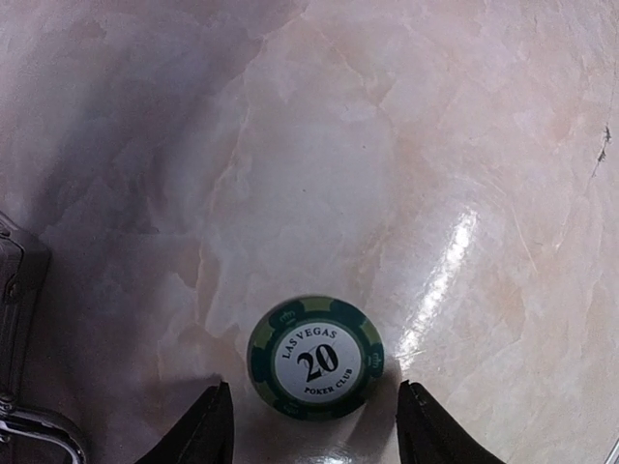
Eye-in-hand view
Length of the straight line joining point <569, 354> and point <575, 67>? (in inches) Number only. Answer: 5.0
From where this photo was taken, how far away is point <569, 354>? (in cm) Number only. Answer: 10.4
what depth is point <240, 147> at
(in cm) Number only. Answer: 10.1
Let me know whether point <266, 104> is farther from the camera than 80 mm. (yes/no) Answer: yes
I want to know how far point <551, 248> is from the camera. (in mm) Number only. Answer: 105
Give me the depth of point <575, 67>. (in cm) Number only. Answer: 11.1
